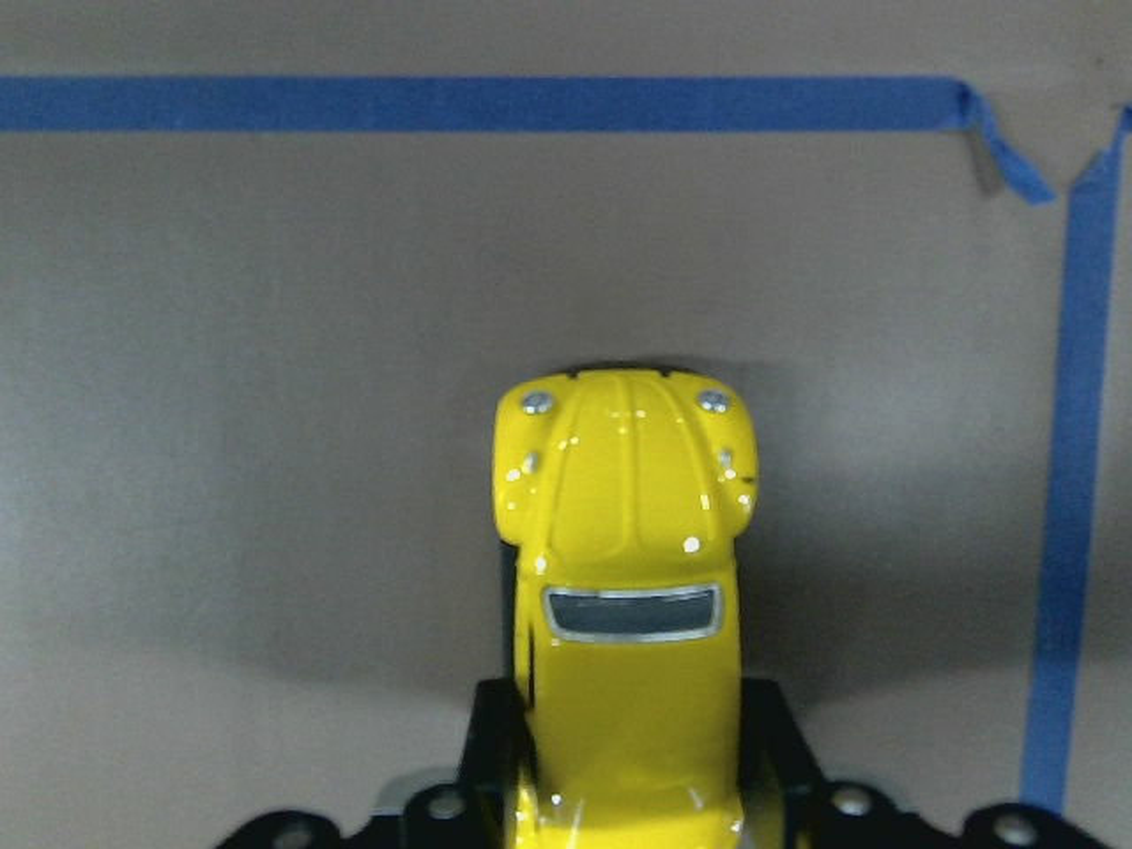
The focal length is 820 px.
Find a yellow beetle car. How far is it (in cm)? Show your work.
Position in the image: (627, 467)
Endpoints: (515, 608), (736, 608)
Span in the image = 736 - 515 = 221 px
Physical span ≈ 3.8 cm
Depth = focal length × physical span / span in the image = 820 × 3.8 / 221 = 14.1 cm
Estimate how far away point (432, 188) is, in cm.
16.2
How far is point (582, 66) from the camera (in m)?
0.160
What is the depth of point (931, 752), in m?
0.182
